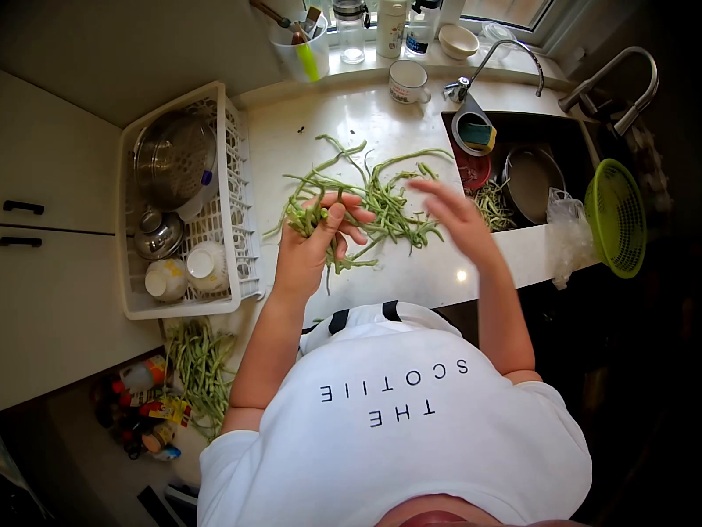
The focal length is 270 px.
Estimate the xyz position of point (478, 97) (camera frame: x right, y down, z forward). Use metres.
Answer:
(0.364, -0.453, 0.579)

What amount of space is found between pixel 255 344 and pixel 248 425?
0.122 m

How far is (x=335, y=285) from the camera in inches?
23.62

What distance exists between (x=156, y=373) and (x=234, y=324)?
282 millimetres

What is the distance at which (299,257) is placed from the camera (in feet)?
0.939

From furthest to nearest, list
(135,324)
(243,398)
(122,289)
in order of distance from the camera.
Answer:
1. (135,324)
2. (122,289)
3. (243,398)

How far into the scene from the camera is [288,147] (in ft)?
1.967

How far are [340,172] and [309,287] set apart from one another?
38.0cm

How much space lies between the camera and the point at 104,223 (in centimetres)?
46.4

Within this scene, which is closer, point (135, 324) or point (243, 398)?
point (243, 398)

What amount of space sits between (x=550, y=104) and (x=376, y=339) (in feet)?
3.013

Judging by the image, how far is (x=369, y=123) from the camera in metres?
0.602

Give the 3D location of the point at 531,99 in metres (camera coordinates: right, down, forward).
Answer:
(0.584, -0.505, 0.584)

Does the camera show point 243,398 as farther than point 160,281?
No

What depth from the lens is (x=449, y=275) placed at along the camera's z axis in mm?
590

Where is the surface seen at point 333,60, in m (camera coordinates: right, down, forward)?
(-0.031, -0.511, 0.536)

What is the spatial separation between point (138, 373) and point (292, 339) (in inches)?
21.52

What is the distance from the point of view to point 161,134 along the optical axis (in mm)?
507

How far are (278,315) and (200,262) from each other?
10.61 inches

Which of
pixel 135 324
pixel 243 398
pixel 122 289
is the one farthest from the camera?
pixel 135 324

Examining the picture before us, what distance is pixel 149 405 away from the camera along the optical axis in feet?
1.849

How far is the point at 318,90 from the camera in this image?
574 mm

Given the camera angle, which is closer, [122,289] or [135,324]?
[122,289]
